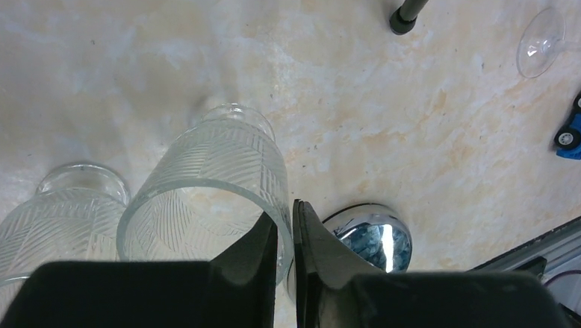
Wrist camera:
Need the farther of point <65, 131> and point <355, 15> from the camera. Point <355, 15>.
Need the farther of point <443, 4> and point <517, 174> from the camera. Point <517, 174>.
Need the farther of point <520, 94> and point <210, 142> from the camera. Point <520, 94>.
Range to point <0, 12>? 16.5 cm.
